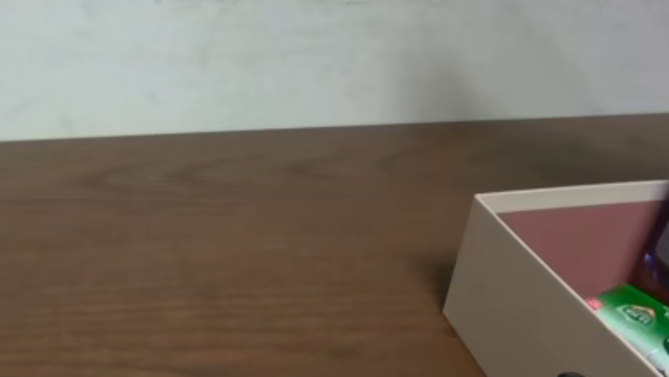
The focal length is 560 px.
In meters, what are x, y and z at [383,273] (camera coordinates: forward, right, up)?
(0.417, 0.035, -0.063)

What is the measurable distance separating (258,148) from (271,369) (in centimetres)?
29.2

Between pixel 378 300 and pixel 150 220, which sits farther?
pixel 150 220

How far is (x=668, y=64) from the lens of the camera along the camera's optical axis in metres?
0.724

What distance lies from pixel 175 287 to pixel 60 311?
0.076 m

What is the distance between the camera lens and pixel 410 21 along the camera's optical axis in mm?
596

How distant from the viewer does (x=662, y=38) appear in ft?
2.306

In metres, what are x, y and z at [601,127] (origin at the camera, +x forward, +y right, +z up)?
(0.722, 0.322, 0.073)

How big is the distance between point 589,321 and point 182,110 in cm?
43.5

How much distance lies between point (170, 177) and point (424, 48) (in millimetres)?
304

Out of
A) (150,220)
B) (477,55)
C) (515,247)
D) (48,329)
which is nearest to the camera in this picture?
(515,247)

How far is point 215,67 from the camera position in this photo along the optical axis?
21.87 inches

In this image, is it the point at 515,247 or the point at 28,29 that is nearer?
the point at 515,247

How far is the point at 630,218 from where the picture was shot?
384mm

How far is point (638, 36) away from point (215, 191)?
53.0 centimetres

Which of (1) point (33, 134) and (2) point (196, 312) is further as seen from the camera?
(1) point (33, 134)

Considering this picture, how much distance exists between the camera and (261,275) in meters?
0.397

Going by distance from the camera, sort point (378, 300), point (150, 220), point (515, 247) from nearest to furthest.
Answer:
point (515, 247), point (378, 300), point (150, 220)

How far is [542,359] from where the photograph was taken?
0.938 feet

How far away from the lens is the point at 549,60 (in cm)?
67.1

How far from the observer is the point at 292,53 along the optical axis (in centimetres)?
57.4

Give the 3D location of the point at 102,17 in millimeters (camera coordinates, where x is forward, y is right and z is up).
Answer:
(500, -216, 159)

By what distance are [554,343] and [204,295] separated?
213 mm
